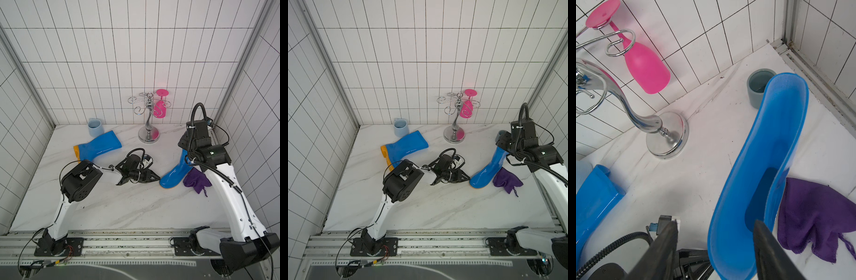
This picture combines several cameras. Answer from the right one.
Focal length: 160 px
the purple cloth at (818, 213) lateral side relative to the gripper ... right
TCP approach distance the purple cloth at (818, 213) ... 14.2 centimetres
